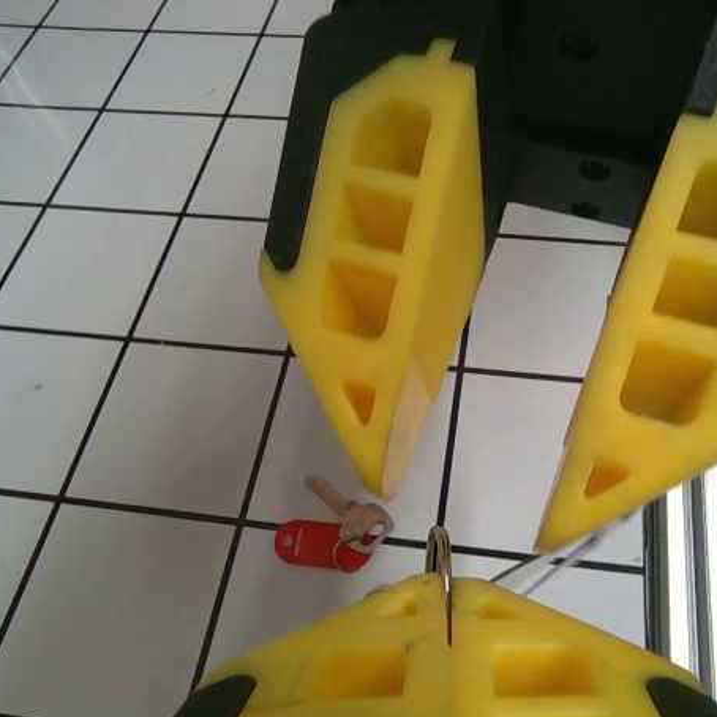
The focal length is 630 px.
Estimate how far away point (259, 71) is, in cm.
48.8
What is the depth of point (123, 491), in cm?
32.5
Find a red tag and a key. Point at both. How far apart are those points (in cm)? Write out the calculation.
Red tag: pixel (304, 544), depth ≈ 30.5 cm
Key: pixel (367, 525), depth ≈ 30.8 cm
Difference across the image ≈ 3.2 cm
Depth difference = 30.8 - 30.5 = 0.3 cm
Total distance = sqrt(difference across the image^2 + depth difference^2) = sqrt(3.2^2 + 0.3^2) = 3.2 cm
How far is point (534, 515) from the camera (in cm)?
30.9
